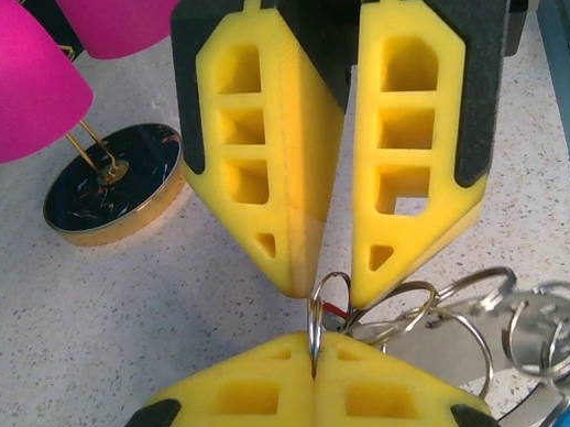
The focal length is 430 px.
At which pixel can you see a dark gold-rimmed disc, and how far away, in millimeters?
(111, 196), 420 millimeters

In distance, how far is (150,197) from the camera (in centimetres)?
40.1

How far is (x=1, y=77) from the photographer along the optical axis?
23.8 cm

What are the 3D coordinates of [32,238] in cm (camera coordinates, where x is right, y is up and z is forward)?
(-25.8, -2.5, 45.1)

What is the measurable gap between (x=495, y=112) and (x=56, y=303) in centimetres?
39.7

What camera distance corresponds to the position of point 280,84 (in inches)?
3.48

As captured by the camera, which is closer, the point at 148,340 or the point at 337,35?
the point at 337,35

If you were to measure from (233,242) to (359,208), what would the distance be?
0.28 m

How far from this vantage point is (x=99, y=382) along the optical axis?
0.32m

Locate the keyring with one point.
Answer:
(329, 292)

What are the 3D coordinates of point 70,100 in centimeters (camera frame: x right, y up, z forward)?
(-13.2, 7.0, 26.9)

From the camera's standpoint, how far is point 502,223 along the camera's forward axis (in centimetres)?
28.8

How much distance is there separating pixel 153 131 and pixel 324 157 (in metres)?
0.39

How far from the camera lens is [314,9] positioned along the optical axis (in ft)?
0.35

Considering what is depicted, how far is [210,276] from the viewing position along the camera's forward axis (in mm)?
344

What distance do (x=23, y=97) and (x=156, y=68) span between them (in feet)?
1.31

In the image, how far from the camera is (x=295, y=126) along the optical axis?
3.76 inches

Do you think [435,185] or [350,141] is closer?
[435,185]
